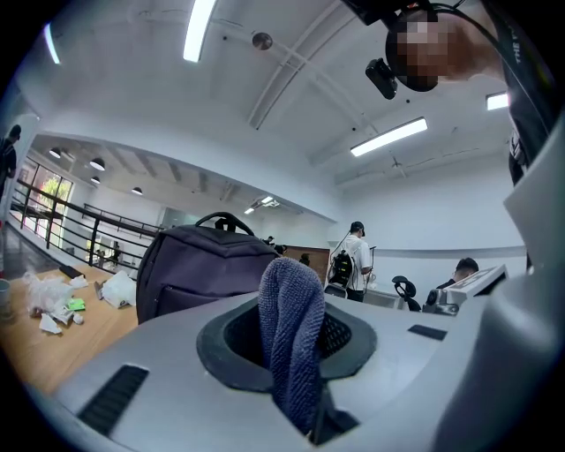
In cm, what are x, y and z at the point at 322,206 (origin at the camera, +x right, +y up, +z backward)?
(96.0, 48.2, -318.4)

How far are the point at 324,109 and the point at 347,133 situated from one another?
672 millimetres

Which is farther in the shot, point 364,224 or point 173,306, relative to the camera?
point 364,224

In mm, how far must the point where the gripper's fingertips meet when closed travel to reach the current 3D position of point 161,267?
236

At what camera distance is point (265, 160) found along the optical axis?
2.469 meters

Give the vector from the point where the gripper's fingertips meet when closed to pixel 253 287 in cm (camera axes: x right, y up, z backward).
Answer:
(-6.8, -7.1, -14.3)

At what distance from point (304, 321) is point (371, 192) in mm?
3688

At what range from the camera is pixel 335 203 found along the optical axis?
344.9cm

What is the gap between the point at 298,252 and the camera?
4852 millimetres

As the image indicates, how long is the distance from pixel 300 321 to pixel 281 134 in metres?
3.216

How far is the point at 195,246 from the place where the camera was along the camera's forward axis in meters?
0.259

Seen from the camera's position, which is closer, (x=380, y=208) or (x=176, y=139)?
(x=176, y=139)

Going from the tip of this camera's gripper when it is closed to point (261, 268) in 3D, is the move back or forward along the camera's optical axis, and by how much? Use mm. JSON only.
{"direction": "forward", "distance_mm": 191}

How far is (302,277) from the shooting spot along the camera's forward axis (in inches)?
2.86

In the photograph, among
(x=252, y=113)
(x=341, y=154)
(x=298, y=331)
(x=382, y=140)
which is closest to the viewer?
(x=298, y=331)

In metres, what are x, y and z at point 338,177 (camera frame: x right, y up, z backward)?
(1.506, 1.337, -3.389)

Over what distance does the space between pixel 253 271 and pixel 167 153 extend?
100.82 inches

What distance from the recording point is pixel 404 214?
7.244 ft

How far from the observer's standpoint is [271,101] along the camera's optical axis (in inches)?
69.17

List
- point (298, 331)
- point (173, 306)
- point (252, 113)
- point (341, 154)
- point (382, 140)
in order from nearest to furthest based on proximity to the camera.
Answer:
point (298, 331), point (173, 306), point (382, 140), point (252, 113), point (341, 154)

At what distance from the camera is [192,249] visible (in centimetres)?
25.1

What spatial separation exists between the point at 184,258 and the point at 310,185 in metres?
3.074

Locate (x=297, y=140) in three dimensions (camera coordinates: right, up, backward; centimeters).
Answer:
(32.0, 187.9, -265.4)

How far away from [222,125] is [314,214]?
2.751 meters

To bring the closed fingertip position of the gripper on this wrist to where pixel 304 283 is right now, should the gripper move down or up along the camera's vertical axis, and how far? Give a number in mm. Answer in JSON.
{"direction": "up", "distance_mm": 21}

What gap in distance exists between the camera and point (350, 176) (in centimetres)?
309.6

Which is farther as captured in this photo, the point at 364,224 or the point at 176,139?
the point at 364,224
